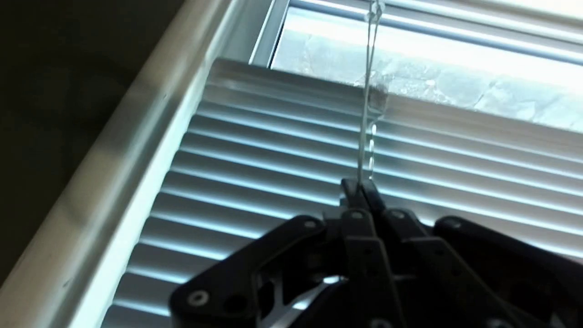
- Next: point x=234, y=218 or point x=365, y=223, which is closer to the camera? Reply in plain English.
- Point x=365, y=223 is closer to the camera.
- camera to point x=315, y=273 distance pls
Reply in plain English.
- I'd say 12.4cm.
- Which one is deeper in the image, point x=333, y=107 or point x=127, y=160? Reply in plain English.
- Probably point x=333, y=107.
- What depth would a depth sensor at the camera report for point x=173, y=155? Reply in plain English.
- Somewhere near 30.2cm.
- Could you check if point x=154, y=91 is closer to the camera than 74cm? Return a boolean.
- true
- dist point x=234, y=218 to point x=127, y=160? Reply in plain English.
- 9.7cm
